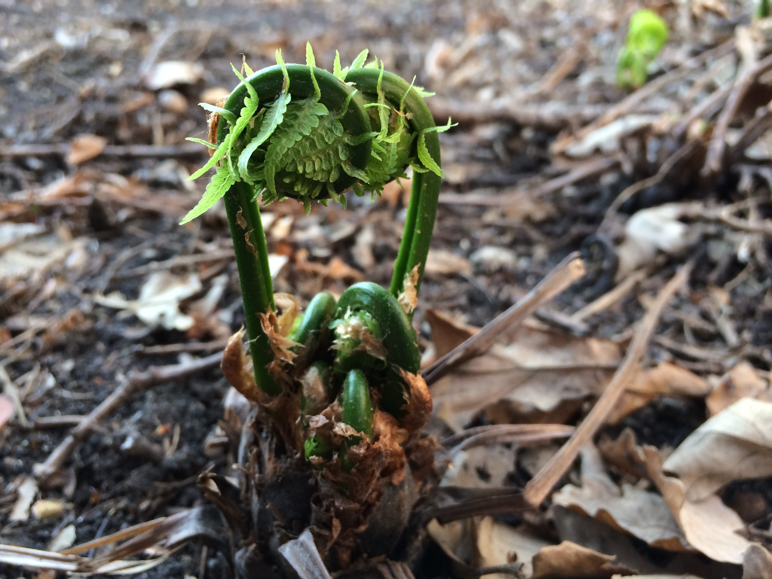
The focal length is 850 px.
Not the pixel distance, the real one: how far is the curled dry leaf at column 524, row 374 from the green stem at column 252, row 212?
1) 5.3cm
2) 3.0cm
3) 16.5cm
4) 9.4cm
3)
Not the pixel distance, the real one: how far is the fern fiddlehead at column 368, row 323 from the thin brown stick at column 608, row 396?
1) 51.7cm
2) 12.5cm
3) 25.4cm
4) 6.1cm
2)
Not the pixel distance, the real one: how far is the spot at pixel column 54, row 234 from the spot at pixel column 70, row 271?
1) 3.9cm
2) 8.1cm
1)
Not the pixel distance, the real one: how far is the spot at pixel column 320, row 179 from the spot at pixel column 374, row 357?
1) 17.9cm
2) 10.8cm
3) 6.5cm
3)
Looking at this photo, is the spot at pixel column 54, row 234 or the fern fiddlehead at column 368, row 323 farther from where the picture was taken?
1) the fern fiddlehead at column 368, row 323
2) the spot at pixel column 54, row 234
2)
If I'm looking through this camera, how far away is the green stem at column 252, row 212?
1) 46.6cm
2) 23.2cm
2)
